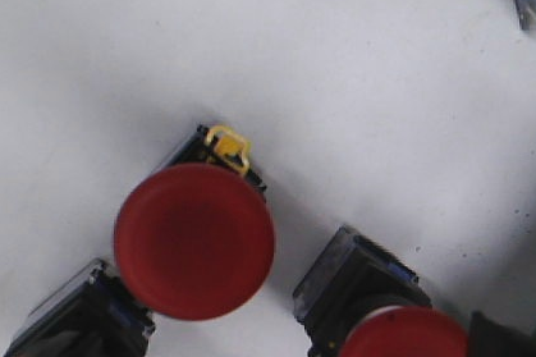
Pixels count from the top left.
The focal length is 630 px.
width of the red button located at (x=195, y=238): 3.8cm
the red button located at (x=195, y=238) observed depth: 14.9cm
